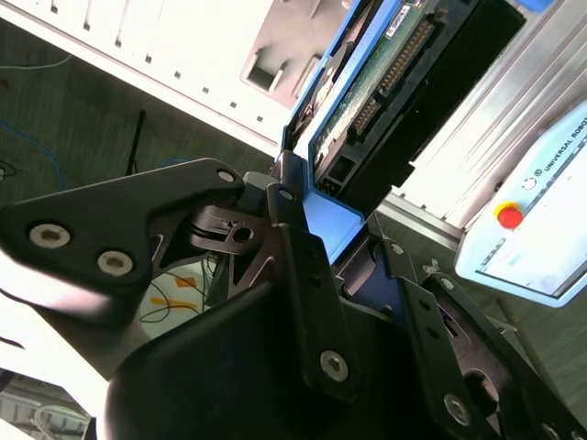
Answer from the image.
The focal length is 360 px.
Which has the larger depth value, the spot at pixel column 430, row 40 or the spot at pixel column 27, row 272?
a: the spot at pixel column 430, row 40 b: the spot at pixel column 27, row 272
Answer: a
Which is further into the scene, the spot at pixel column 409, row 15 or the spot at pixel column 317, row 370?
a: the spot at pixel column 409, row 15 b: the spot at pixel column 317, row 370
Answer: a
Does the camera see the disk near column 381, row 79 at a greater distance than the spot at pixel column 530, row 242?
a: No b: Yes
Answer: a
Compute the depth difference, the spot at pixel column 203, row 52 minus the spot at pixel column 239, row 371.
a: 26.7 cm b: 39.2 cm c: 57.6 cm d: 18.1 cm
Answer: b
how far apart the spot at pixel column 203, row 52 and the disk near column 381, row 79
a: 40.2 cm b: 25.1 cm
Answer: a
